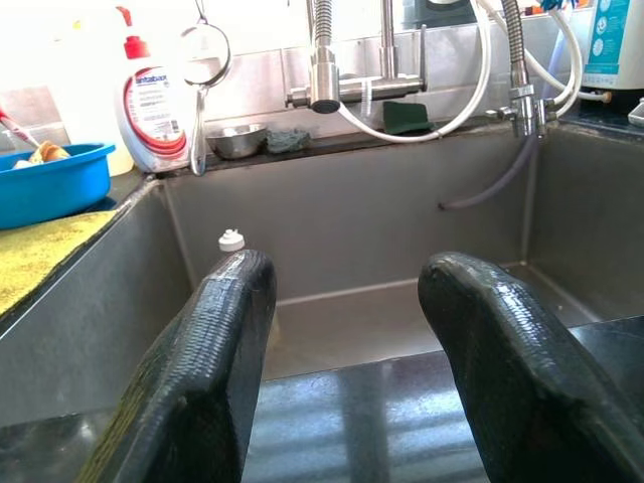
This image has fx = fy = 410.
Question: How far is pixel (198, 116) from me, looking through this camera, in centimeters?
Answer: 51.3 centimeters

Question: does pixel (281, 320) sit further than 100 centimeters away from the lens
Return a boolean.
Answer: False

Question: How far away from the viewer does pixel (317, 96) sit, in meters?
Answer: 0.309 meters

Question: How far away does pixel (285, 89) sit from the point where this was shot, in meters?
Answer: 0.543 meters

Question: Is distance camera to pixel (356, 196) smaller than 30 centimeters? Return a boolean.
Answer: False

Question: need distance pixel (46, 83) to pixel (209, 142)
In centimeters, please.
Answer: 20.6 centimeters

